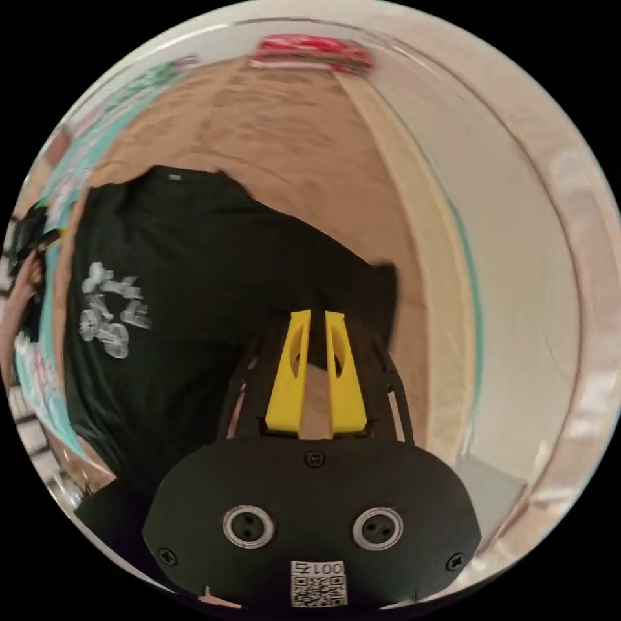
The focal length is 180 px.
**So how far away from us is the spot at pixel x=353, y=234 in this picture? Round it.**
24 centimetres

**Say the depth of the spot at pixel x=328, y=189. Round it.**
24 centimetres

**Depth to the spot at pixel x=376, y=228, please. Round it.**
25 centimetres

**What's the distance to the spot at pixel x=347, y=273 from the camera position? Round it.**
23 centimetres

